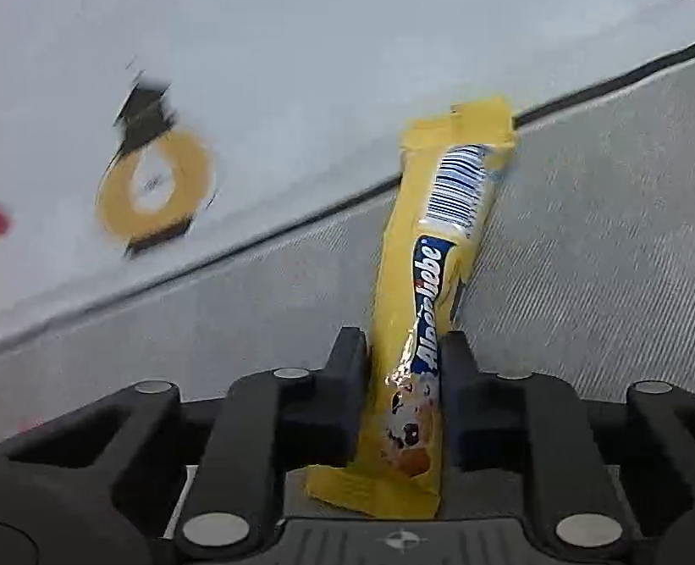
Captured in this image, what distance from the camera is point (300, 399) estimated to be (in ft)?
0.341

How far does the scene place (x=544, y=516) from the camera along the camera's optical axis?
0.206 ft

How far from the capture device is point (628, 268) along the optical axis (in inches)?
6.20

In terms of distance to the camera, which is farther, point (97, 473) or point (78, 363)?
point (78, 363)

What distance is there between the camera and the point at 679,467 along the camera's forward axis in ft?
0.222

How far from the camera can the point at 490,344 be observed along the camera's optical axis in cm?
16.7

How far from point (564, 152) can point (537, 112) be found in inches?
0.82

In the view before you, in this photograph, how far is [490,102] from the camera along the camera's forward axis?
190 millimetres

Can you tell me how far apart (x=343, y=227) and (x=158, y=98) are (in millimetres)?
111

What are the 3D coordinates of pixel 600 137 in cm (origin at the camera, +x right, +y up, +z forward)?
(7.8, 4.3, 18.1)

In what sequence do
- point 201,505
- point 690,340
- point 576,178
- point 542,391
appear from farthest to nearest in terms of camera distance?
point 576,178, point 690,340, point 542,391, point 201,505

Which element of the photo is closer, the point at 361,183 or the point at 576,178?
the point at 576,178

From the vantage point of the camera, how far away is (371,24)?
8.99 inches

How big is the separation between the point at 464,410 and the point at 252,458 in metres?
0.038

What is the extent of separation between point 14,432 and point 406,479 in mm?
189

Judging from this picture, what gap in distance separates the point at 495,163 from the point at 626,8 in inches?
3.43

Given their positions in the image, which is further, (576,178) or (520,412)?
(576,178)

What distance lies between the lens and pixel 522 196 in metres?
0.184

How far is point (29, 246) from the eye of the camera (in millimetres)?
281

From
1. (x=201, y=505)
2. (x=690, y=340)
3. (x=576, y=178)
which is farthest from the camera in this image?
(x=576, y=178)

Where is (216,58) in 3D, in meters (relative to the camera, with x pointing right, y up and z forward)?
(-0.056, 0.091, 0.249)

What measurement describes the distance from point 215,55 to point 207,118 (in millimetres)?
27

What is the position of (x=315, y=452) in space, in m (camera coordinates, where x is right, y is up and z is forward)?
(-0.005, -0.027, 0.100)
